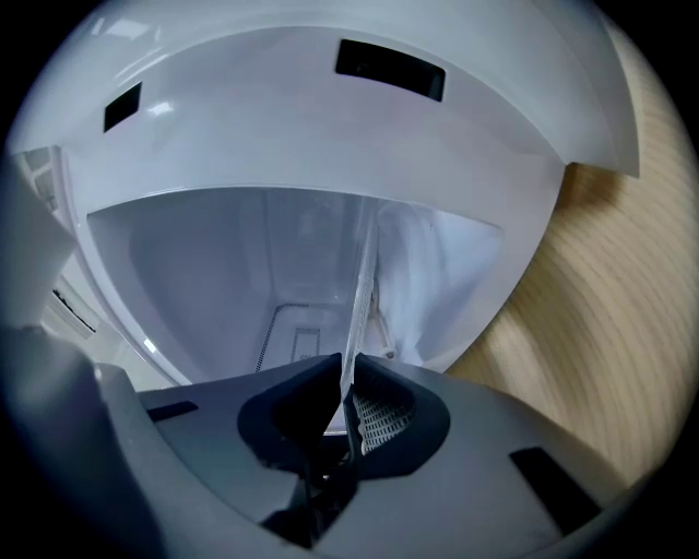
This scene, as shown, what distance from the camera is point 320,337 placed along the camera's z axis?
34.8cm

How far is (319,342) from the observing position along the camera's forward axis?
34.0 centimetres

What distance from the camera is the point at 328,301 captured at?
40.2cm

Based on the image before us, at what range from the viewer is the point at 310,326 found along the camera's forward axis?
361 millimetres

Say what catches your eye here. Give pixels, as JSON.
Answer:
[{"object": "plate", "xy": [360, 289]}]
